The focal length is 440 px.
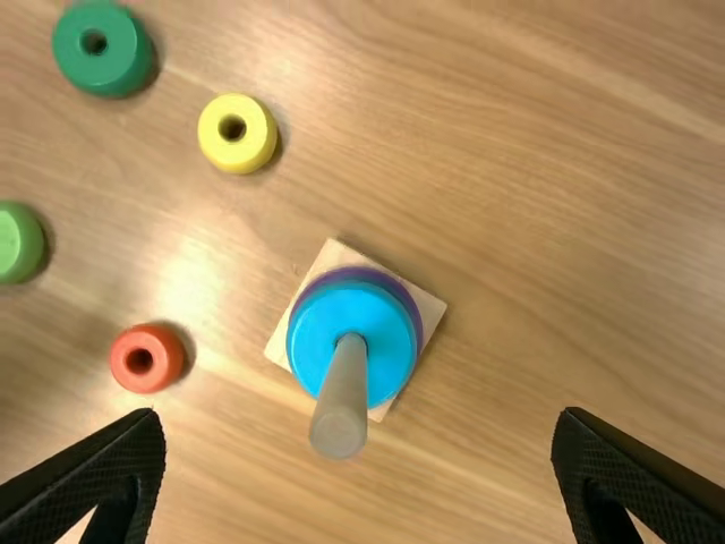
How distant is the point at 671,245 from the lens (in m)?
0.285

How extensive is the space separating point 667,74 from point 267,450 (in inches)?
14.12

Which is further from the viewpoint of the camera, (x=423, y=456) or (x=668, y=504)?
(x=423, y=456)

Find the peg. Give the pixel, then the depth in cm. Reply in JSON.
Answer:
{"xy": [342, 397], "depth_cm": 11.2}

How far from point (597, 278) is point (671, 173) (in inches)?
3.28

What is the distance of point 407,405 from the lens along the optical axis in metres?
0.288

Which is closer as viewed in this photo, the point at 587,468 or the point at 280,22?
the point at 587,468

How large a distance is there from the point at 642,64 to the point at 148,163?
12.92 inches

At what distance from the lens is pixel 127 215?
288mm

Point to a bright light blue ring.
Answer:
[387,341]

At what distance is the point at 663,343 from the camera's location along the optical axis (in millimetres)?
286

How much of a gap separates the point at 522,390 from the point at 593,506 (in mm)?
220

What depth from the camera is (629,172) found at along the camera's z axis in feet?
0.931

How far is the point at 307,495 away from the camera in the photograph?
290 millimetres

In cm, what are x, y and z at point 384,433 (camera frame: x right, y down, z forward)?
(1.9, 10.5, 28.9)

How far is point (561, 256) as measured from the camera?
11.24 inches

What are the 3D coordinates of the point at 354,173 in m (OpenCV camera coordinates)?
(-0.001, -0.065, 0.286)

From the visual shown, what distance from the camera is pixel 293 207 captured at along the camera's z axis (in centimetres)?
28.7

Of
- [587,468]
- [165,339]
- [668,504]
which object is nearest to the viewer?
[668,504]
